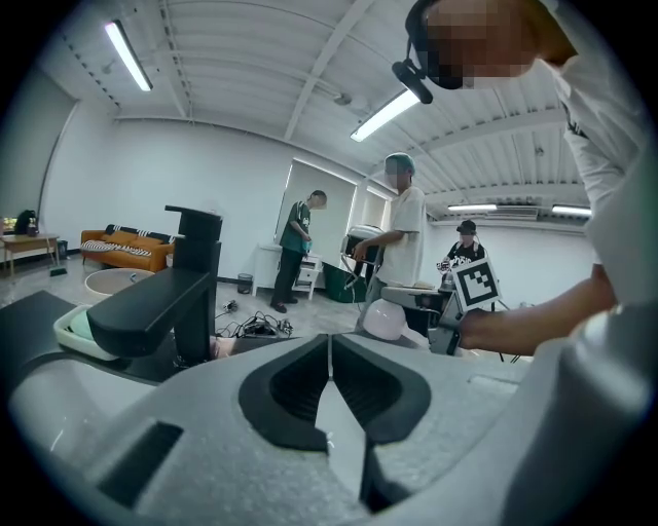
Q: does point x=255, y=228 sit closer to the lens than point x=286, y=329 does
(yes/no)
A: No
Q: If I'm looking through this camera, how far away is point x=287, y=227? Roughly is fine. Use a full sentence.
A: The picture puts point x=287, y=227 at a depth of 2.0 m.
Q: distance from camera to point x=466, y=195? Roughly is fine. Use a full sentence.
A: From where the picture was taken, point x=466, y=195 is about 2.6 m away.
Q: How far is point x=314, y=312 located from point x=224, y=180? Roughly is fine. Use a full sentence.
A: The distance separating point x=314, y=312 and point x=224, y=180 is roughly 2.7 m.
Q: what depth is point x=314, y=312 at
Roughly is fine. Use a full sentence.
A: The distance between the camera and point x=314, y=312 comes out to 2.2 m.
Q: How far does point x=335, y=251 lie from the point of view of this shot? Roughly is fine. Use a full sentence.
A: From the viewpoint of this photo, point x=335, y=251 is 3.5 m away.
